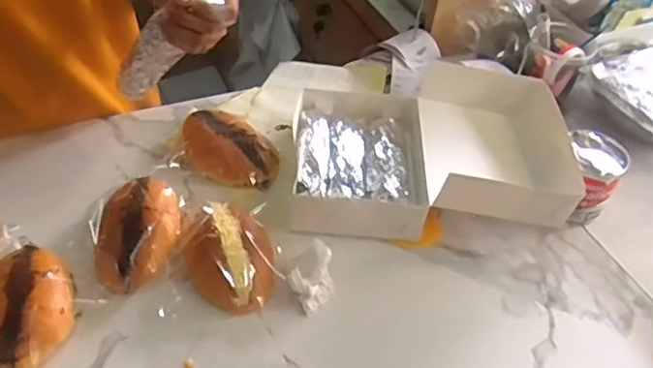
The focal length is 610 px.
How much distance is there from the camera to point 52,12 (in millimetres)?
656

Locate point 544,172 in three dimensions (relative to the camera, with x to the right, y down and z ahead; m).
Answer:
(0.245, -0.013, 0.682)

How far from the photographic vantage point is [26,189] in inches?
26.35

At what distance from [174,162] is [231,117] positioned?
87mm

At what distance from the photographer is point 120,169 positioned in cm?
70.7

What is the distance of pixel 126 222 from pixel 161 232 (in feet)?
0.12

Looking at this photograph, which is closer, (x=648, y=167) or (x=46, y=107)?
(x=46, y=107)

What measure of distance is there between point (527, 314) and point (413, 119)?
0.28 metres

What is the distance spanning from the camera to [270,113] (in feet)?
2.63

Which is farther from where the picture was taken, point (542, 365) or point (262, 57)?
point (262, 57)

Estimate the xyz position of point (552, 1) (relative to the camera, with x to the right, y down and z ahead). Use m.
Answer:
(0.342, -0.276, 0.919)

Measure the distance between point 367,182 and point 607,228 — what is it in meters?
0.34

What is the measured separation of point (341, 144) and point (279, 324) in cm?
23.6

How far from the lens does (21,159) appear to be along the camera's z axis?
0.70 meters

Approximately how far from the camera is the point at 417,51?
0.86 meters

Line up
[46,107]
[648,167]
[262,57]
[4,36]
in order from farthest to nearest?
[262,57] → [648,167] → [46,107] → [4,36]

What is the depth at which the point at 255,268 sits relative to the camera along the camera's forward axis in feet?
1.94

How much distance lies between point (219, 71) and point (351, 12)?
1134 millimetres

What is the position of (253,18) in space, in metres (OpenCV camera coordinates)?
(-0.177, -0.399, 1.466)

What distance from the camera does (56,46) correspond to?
2.221 ft

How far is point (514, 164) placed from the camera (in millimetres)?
712

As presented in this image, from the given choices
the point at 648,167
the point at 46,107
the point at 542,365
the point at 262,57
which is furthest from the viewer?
the point at 262,57

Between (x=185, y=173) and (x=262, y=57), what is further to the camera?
(x=262, y=57)
